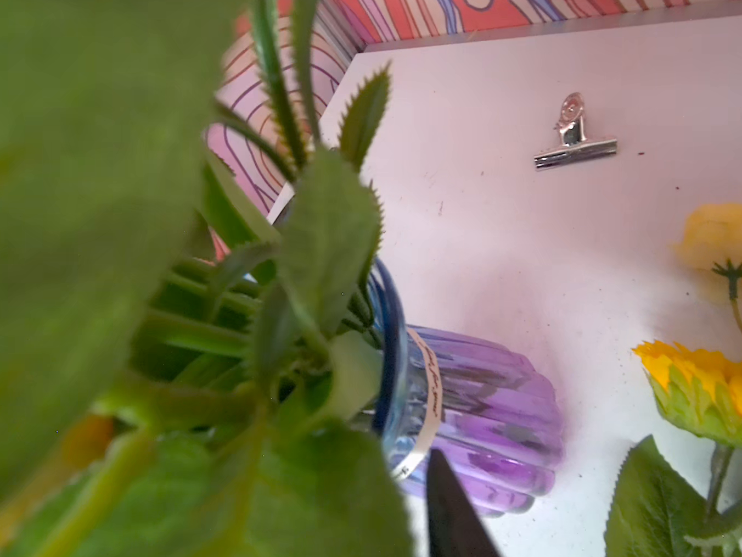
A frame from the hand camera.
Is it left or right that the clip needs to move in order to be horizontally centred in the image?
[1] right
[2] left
2
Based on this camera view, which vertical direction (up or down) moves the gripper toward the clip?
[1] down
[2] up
2
